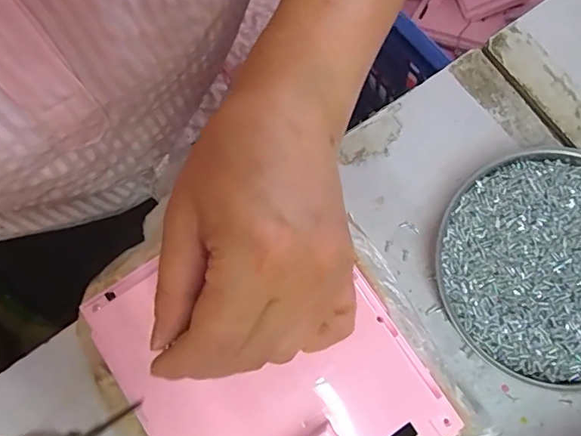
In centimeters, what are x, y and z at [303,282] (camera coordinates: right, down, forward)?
(0.5, 2.4, 18.4)

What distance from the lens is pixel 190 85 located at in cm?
30.5

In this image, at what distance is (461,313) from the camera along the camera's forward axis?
0.914ft

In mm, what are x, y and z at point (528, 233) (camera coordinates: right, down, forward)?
(142, 9, 287)

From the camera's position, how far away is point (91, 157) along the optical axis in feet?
0.925

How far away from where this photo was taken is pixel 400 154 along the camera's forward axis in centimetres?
32.1

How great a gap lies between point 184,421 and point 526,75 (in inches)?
11.41

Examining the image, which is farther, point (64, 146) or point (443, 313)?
point (443, 313)

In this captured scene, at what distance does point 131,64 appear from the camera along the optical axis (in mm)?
248

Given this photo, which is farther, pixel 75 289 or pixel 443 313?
pixel 75 289

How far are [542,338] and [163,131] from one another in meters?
0.257

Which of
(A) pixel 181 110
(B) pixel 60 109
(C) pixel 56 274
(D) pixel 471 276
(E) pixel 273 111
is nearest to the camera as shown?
(E) pixel 273 111

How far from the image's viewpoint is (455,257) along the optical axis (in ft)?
0.952

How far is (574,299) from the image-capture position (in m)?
0.279

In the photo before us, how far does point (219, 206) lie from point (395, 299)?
4.89 inches

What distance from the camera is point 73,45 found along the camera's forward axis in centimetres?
22.7

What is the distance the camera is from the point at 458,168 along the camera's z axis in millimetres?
313

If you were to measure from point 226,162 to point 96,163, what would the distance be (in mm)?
129

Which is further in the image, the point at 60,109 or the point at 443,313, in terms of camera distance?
the point at 443,313

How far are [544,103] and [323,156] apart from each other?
0.604 ft

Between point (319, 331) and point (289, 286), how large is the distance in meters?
0.049

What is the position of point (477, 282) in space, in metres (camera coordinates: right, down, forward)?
(0.111, 0.038, 0.289)

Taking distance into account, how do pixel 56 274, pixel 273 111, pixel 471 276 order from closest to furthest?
1. pixel 273 111
2. pixel 471 276
3. pixel 56 274
